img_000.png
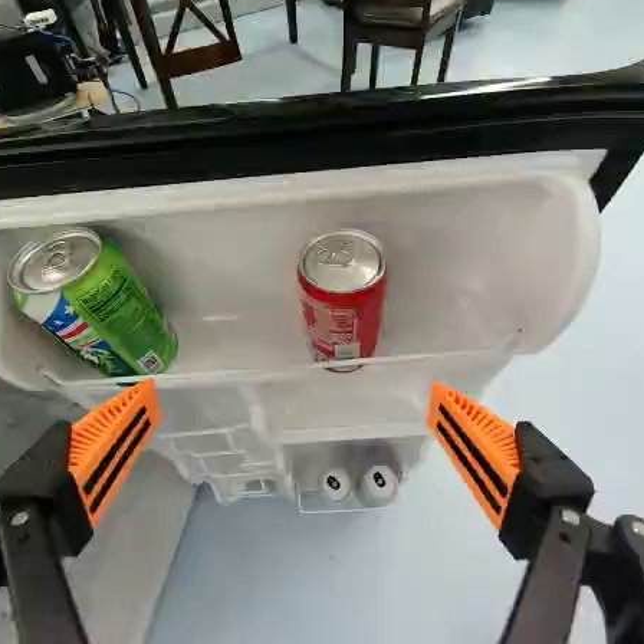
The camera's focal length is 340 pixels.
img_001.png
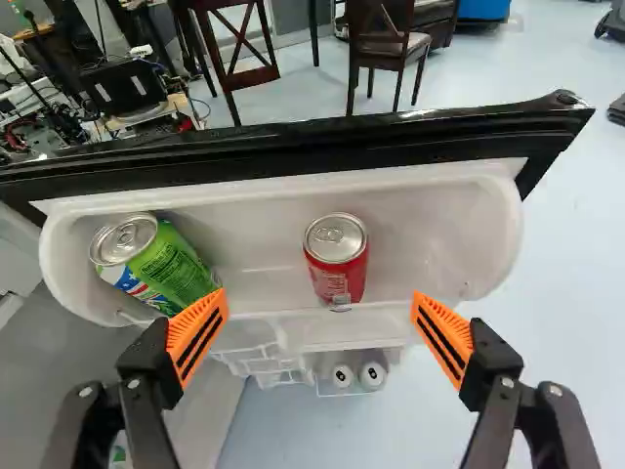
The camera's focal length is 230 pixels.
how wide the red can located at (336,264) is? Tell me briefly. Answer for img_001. Maybe 4.9 cm.
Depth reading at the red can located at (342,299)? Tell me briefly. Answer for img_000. Roughly 19.9 cm.
